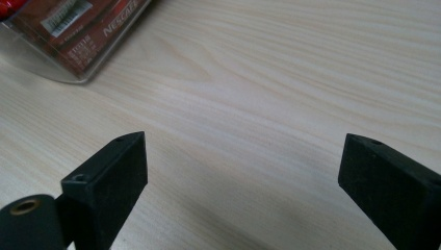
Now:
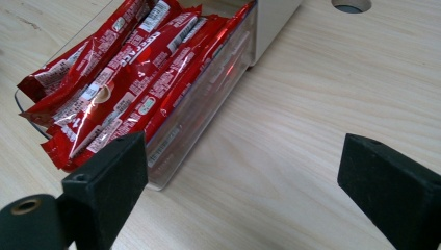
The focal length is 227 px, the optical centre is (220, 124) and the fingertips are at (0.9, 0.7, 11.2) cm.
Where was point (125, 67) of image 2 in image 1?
out of view
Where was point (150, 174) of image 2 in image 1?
[63, 55]
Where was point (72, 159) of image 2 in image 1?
out of view
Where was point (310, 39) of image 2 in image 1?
out of view
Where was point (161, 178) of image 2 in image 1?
[83, 74]
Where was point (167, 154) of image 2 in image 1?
[82, 33]
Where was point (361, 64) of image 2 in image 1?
out of view
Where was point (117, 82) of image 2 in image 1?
out of view
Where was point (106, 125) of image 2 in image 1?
out of view
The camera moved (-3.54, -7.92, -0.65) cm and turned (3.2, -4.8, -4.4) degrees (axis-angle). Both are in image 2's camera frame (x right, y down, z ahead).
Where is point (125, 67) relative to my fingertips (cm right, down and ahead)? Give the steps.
Same point in image 1: out of view, so can't triangulate
Depth by eye ≈ 15.4 cm
Right of the camera = (x - centre x) · depth / focal length = (125 - 220) · 15.4 / 227 = -6.4 cm
Down from the camera = (y - centre y) · depth / focal length = (67 - 124) · 15.4 / 227 = -3.9 cm
Offset = (right, down, depth) - fingertips = (-6.4, -3.9, 15.4) - (0.9, 0.7, 11.2) = (-7.3, -4.6, 4.2) cm
Would closing now pinch that exact spot? no
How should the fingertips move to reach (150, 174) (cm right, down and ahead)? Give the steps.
Same point in image 1: (63, 55)
Lens distortion: small
With the camera's turn undone = (63, 55) rotated by (-3.2, 4.8, 4.4) degrees = (97, 61)
Disparity in y = 61 - 174 = -113 px
Pixels from centre = 61 - 124 = -63 px
Depth = (focal length · move down - pixels from centre · move ahead) / disparity = (227 · (-7.92) - (-63) · (-0.65)) / (-113) = (-1797.84 - 40.95) / (-113) = -1838.79 / (-113) = 16.3 cm
Right of the camera = (x - centre x) · depth / focal length = (150 - 220) · 16.3 / 227 = -5.0 cm
Down from the camera = (y - centre y) · depth / focal length = (174 - 124) · 16.3 / 227 = 3.6 cm
Offset = (right, down, depth) - fingertips = (-5.0, 3.6, 16.3) - (0.9, 0.7, 11.2) = (-5.9, 2.9, 5.1) cm
Would closing now pinch that exact spot? no
